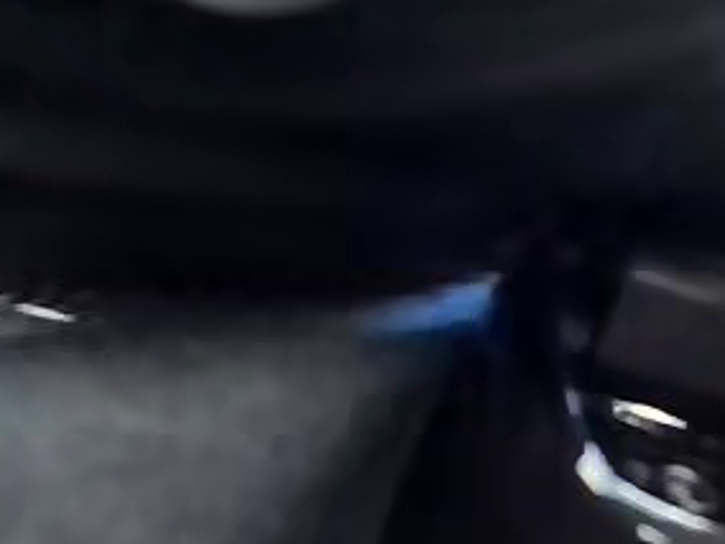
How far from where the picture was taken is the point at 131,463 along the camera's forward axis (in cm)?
6.2

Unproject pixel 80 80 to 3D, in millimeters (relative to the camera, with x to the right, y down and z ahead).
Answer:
(-19, -13, 57)

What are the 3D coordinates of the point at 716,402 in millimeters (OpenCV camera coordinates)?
(30, 11, 63)

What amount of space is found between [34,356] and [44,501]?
1.2 cm

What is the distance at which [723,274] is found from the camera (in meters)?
0.063

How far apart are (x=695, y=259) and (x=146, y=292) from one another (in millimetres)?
48

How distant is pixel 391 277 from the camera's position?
7.2cm

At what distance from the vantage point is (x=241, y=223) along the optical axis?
0.220 ft

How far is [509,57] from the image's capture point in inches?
2.21

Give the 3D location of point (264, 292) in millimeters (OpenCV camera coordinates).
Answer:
(-9, 2, 73)

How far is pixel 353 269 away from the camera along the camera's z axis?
7.1 cm

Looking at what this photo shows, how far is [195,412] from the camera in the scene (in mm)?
64

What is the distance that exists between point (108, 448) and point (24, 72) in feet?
0.091

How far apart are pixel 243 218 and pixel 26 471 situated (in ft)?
0.088

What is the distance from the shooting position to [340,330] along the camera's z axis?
0.071m

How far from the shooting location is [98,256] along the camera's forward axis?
7.0 cm
